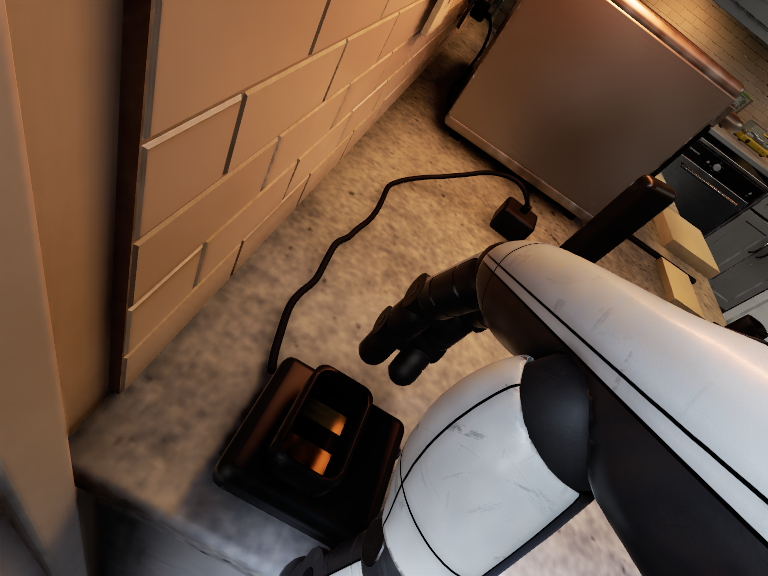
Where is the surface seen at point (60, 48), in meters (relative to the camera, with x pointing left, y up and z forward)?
(0.064, 0.047, 0.084)

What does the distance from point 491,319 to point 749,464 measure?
8.4 cm

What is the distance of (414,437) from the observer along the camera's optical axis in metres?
0.115

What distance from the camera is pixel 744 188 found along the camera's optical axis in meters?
2.578

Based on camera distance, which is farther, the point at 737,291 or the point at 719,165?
the point at 737,291

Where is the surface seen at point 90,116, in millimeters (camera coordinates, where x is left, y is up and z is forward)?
(70, 41, 101)

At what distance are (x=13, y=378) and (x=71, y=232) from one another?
0.149ft

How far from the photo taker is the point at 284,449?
0.727ft

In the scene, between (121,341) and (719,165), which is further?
(719,165)

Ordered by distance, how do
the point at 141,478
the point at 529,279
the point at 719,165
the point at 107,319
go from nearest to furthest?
the point at 529,279
the point at 107,319
the point at 141,478
the point at 719,165

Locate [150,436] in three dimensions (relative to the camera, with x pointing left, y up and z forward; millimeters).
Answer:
(122, -78, 222)

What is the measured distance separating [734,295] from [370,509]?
12.292ft

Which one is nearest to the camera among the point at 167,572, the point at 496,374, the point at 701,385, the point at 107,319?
the point at 701,385

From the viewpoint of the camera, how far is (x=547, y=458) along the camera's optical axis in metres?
0.093

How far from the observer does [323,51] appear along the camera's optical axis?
0.206 m

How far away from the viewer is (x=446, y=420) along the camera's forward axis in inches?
4.19

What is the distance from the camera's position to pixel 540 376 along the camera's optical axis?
99 millimetres

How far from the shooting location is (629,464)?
0.077 metres

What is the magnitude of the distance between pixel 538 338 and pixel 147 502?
0.666ft

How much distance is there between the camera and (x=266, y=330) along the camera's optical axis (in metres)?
0.291

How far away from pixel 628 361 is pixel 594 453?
0.065ft

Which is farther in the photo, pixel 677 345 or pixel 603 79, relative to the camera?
pixel 603 79
